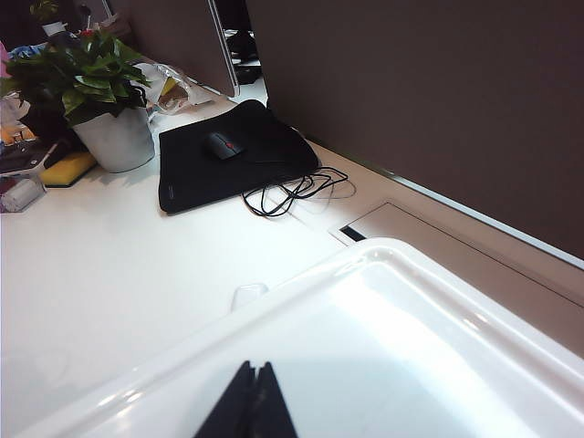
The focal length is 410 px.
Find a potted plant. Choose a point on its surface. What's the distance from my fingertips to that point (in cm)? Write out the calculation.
Where the fingertips would meet: at (258, 379), depth ≈ 9.6 cm
Potted plant: at (89, 82), depth ≈ 73.4 cm
Ahead = object depth - fingertip depth = 73.4 - 9.6 = 63.8 cm
Right of the fingertips ≈ -35.6 cm
Down from the fingertips ≈ -27.5 cm
Straight-line distance = sqrt(ahead^2 + right^2 + down^2) = sqrt(63.8^2 + (-35.6)^2 + (-27.5)^2) = 78.1 cm
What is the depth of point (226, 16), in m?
1.041
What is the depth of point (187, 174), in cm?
77.6
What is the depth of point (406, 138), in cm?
58.7
